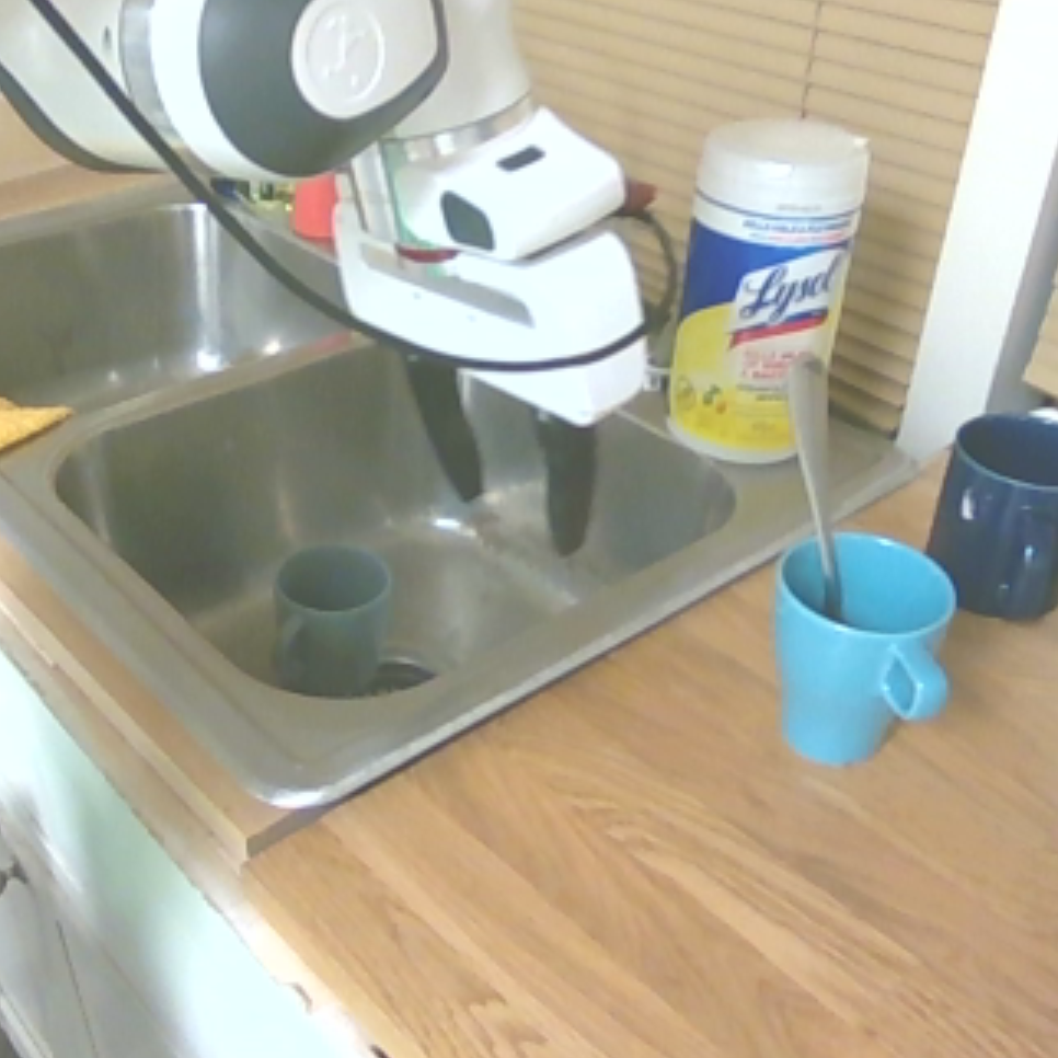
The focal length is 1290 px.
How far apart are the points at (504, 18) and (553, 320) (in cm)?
12.4
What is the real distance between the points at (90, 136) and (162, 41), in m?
0.077
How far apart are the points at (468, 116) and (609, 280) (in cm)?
8.8
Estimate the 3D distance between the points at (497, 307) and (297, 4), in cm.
17.4
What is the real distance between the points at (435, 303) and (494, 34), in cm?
12.9
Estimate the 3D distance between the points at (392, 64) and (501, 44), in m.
0.081
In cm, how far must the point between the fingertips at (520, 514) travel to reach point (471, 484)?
4.0
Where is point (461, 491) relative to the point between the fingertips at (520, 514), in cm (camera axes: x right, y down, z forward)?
-3.1, -1.4, 2.3
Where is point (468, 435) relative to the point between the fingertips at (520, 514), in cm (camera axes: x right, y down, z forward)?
-2.8, -4.3, 1.1
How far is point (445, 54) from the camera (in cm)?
48.6
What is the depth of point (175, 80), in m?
0.454
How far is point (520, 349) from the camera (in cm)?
57.1
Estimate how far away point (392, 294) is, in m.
0.645
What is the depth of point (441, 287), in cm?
60.7
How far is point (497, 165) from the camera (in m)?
0.530
